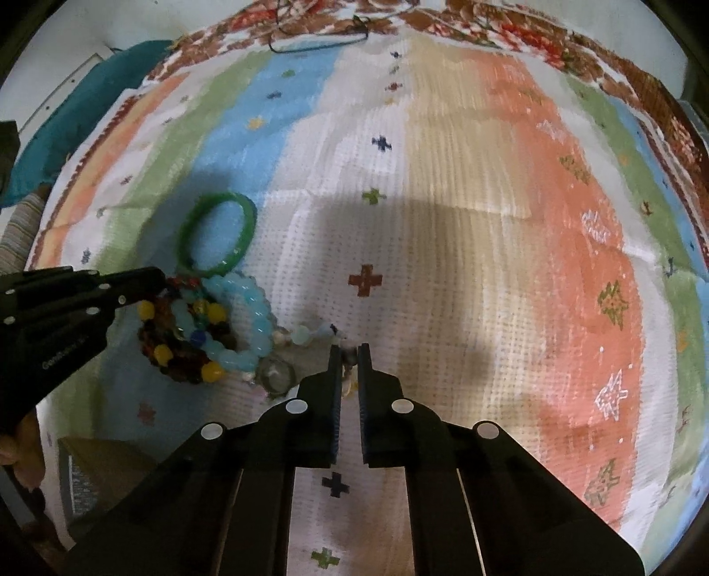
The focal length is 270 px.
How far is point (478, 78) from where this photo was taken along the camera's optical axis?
0.248 meters

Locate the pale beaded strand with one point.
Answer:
[309,333]

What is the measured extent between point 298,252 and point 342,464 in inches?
4.98

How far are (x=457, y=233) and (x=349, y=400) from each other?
0.118 metres

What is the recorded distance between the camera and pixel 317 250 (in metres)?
0.167

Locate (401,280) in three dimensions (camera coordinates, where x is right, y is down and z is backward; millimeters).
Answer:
(27, -5, -153)

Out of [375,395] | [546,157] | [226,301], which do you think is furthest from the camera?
[546,157]

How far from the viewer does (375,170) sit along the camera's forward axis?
185mm

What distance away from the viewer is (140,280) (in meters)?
0.122

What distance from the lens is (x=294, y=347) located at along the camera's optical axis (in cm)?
14.6

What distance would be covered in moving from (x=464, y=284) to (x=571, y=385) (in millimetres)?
99

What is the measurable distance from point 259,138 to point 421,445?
265mm

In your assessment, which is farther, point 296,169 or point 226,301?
point 296,169

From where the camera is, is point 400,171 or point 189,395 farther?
point 400,171

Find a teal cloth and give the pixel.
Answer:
[89,107]

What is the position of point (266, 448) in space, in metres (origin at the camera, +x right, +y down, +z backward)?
(-0.022, 0.040, -0.058)

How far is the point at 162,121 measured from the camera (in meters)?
0.283

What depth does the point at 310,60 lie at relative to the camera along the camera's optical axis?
0.941 feet

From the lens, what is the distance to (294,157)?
199 mm
